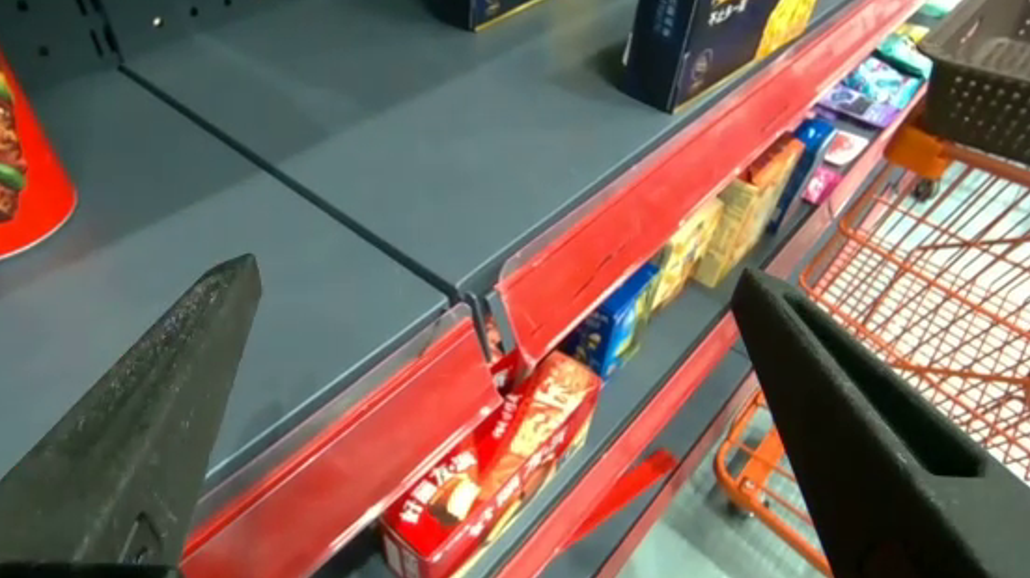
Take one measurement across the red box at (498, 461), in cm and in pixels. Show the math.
Real size ~ 25.4 cm
Opposite edges: (398, 573), (584, 367)
Size in the image = sqrt((584 - 398)**2 + (573 - 367)**2) = 278 px
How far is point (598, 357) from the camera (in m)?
0.68
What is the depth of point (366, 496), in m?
0.21
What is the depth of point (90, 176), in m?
0.29
